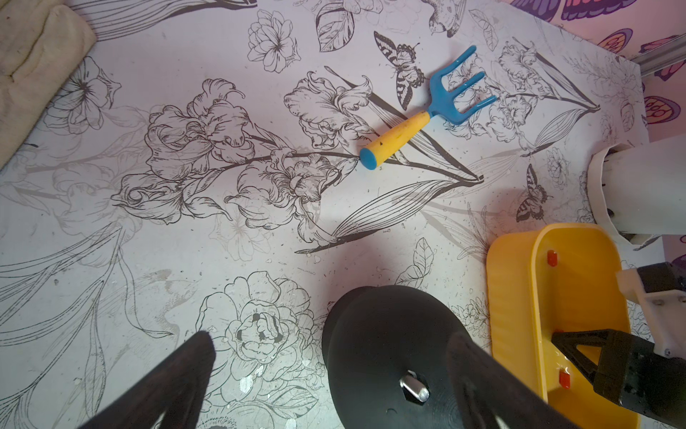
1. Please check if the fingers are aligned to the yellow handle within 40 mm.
no
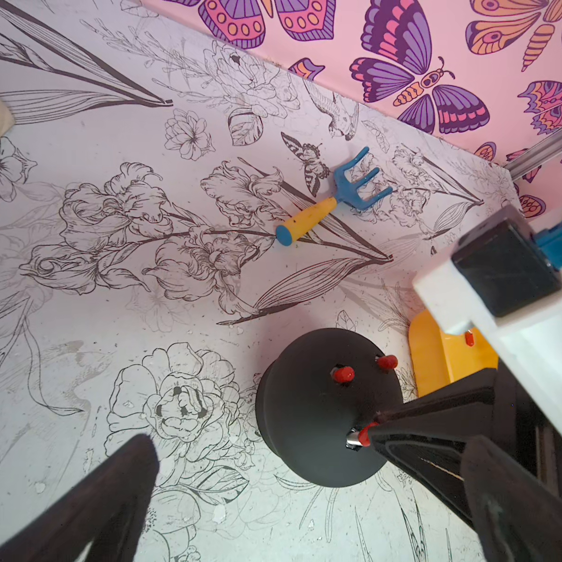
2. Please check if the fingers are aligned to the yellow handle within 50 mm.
yes
